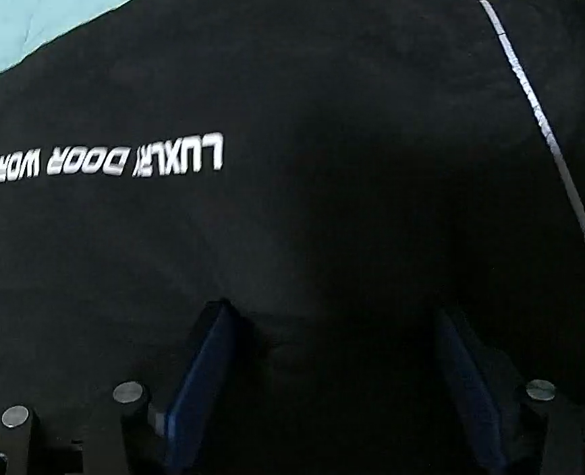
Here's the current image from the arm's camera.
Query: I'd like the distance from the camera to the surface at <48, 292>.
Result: about 134 mm
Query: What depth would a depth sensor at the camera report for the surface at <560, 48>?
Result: about 122 mm
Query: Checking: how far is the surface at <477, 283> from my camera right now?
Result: about 118 mm
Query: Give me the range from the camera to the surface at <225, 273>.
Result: about 128 mm
